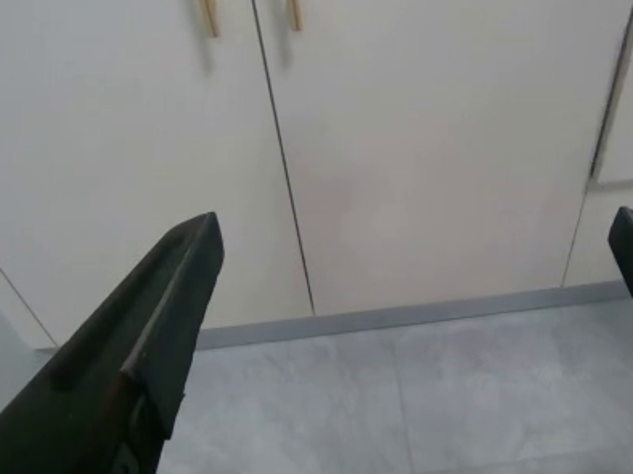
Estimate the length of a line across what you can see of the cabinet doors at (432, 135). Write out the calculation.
Physical span: about 40.4 cm
Opposite edges: (281, 135), (596, 135)
Span in pixels = 596 - 281 = 315 px
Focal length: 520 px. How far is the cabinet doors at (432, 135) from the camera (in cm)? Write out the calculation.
Distance = focal length * physical span / span in pixels = 520 * 40.4 / 315 = 66.7 cm
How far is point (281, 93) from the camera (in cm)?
58.1
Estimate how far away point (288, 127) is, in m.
0.610
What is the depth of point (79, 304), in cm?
77.0
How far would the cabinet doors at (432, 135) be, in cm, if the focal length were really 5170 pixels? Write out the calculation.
Distance = focal length * physical span / span in pixels = 5170 * 40.4 / 315 = 663.1 cm
